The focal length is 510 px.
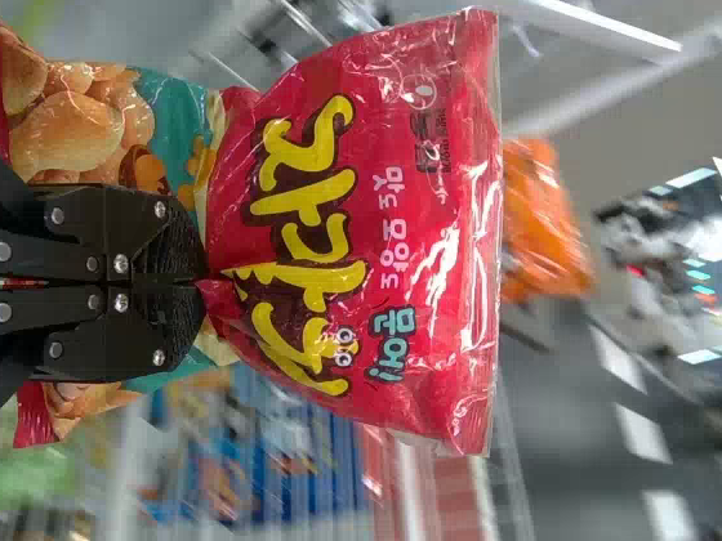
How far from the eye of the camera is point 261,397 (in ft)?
1.397

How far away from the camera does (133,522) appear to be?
43.6 centimetres

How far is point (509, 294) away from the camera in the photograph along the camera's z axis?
16.19 inches

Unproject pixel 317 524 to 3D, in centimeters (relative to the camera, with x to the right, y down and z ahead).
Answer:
(-3.5, 21.0, 41.4)

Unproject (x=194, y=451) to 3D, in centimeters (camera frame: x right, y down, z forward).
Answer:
(-13.9, 15.2, 42.5)

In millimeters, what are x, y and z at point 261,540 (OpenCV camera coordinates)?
(-82, 223, 414)

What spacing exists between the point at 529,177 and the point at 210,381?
32.2cm

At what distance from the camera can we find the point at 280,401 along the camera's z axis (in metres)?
0.427

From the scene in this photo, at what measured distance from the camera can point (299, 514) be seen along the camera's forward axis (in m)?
0.413

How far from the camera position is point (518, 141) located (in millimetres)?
451

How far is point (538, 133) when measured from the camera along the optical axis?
1.536 feet

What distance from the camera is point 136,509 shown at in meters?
0.435

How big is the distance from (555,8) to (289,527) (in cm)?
45.3

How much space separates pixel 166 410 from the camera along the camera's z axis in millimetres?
443
